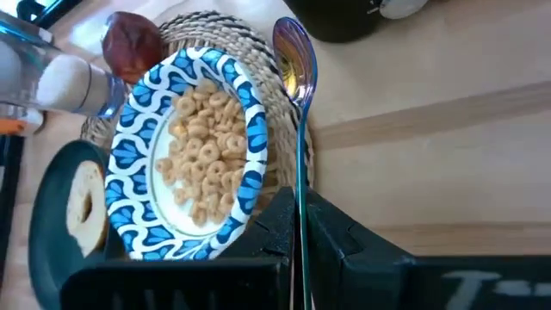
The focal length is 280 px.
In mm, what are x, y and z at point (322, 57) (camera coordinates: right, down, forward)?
(39, -75, 212)

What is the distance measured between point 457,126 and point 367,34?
3.42 inches

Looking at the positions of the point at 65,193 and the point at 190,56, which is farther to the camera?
the point at 65,193

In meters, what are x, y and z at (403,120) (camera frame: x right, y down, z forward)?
(0.084, -0.022, 0.175)

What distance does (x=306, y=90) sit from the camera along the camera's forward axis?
0.12 m

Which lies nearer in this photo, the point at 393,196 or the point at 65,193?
the point at 393,196

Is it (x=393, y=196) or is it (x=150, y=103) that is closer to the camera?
(x=393, y=196)

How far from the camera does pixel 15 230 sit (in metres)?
0.50

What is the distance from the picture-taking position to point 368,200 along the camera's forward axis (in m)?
0.18

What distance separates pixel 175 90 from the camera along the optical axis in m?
0.26

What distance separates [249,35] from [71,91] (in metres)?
0.21

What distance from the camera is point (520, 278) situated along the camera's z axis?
3.3 centimetres

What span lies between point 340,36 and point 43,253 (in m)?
0.42

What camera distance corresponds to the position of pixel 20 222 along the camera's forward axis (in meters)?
0.50

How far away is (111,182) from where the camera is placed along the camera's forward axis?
0.847ft

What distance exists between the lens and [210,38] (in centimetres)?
27.8

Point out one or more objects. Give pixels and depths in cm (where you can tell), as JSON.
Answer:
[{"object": "small spoon", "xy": [300, 159]}, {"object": "dark red fruit", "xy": [130, 39], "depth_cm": 28.5}]

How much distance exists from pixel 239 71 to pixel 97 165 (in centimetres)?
23.7
